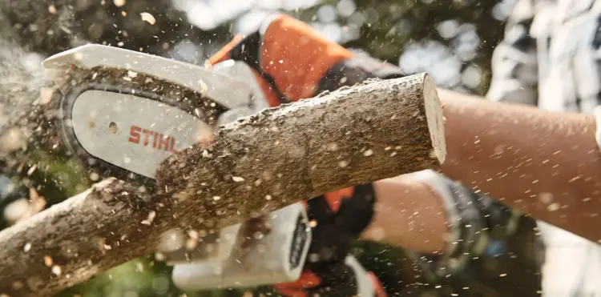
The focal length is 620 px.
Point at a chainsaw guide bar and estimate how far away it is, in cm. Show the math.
Location: (128, 90)
Edges: (59, 124), (226, 108)
Size in pixels = √((226 − 59)² + (124 − 108)²) = 168 px
Actual size ≈ 11.1 cm
Depth = focal length × actual size ÷ size in pixels = 620 × 11.1 ÷ 168 = 41.0 cm
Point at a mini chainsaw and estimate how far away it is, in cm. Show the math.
Location: (163, 126)
Edges: (83, 46), (288, 279)
Size in pixels = √((288 − 83)² + (279 − 46)²) = 310 px
Actual size ≈ 20.6 cm
Depth = focal length × actual size ÷ size in pixels = 620 × 20.6 ÷ 310 = 41.2 cm
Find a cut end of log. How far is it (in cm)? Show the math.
Location: (434, 118)
Edges: (427, 74), (442, 163)
Size in pixels = √((442 − 427)² + (163 − 74)²) = 90 px
Actual size ≈ 5.3 cm
Depth = focal length × actual size ÷ size in pixels = 620 × 5.3 ÷ 90 = 36.5 cm
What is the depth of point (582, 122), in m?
0.46
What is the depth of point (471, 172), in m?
0.47
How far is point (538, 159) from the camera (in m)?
0.45
